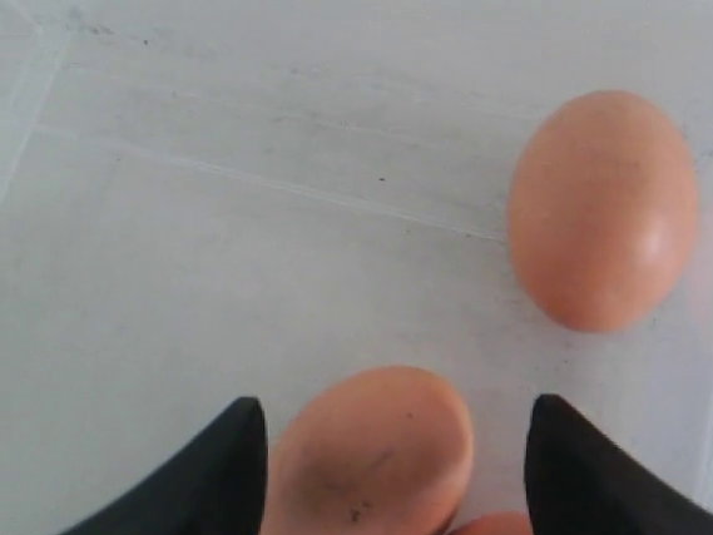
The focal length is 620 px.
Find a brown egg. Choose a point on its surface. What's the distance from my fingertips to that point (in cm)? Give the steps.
Where the fingertips would meet: at (396, 440), depth: about 12.0 cm
Brown egg: at (603, 224), depth: about 13.3 cm
Ahead = object depth - fingertip depth = 13.3 - 12.0 = 1.3 cm
Right of the fingertips: about 4.4 cm
Down from the fingertips: about -4.3 cm
Distance = sqrt(ahead^2 + right^2 + down^2) = sqrt(1.3^2 + 4.4^2 + (-4.3)^2) = 6.3 cm
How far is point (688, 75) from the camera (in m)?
0.18
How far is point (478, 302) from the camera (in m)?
0.18
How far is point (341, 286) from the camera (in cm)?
18.9
